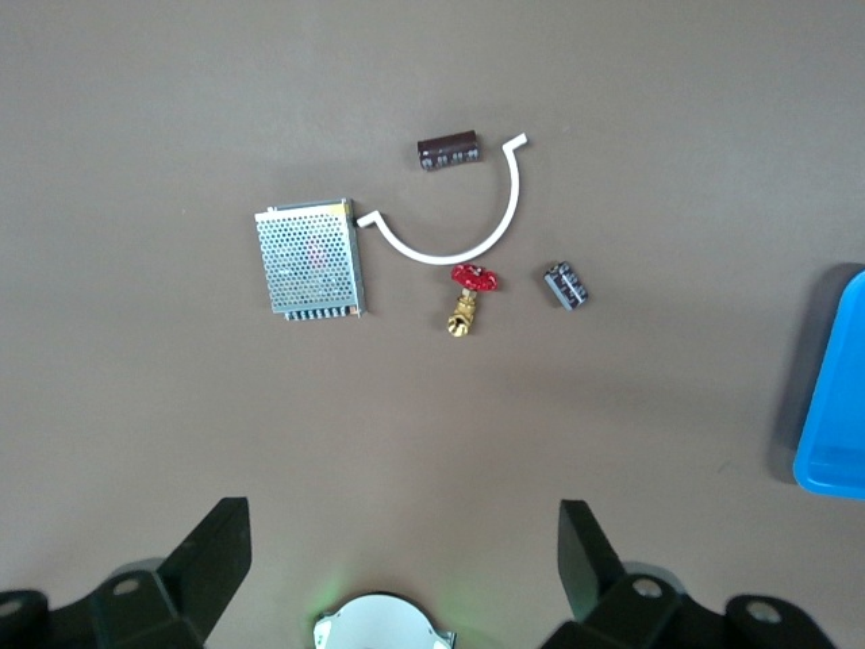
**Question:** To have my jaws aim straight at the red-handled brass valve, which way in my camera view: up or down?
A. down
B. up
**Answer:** B

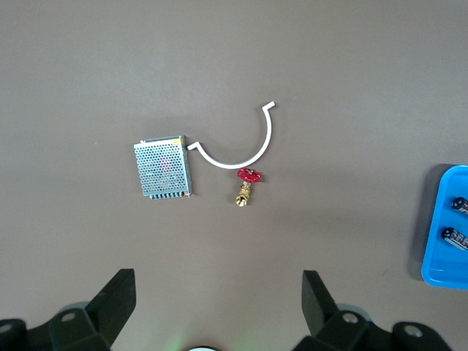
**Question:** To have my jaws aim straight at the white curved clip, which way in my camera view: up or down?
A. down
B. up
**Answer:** B

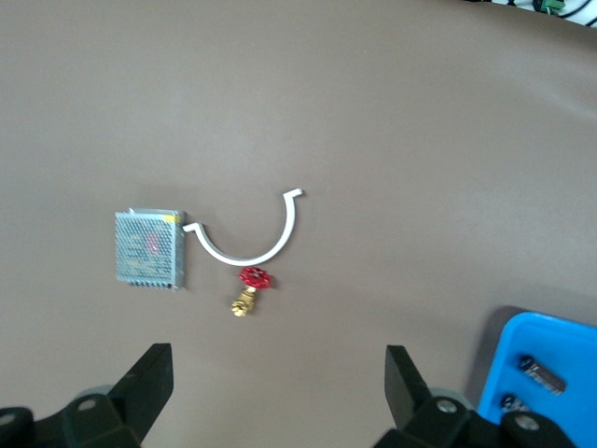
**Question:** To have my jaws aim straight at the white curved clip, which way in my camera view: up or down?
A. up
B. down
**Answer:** A

